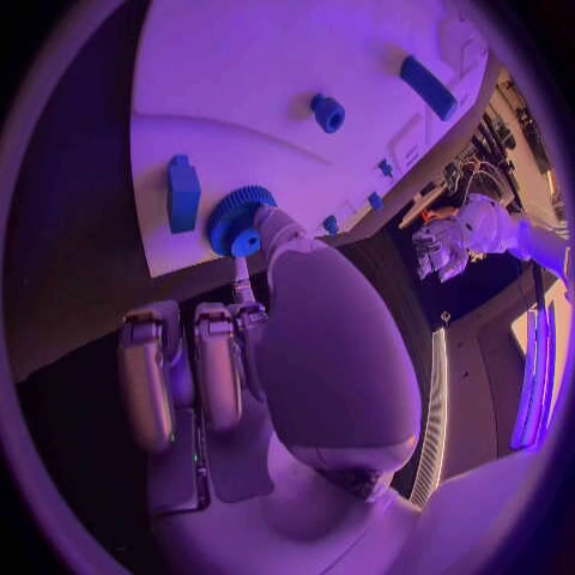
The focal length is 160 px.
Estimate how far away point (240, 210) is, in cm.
10.3
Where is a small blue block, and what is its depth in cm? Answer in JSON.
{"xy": [183, 192], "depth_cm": 5.3}
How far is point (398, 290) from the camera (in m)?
1.405
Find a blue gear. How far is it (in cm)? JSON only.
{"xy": [240, 219], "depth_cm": 11.0}
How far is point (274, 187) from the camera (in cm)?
11.7
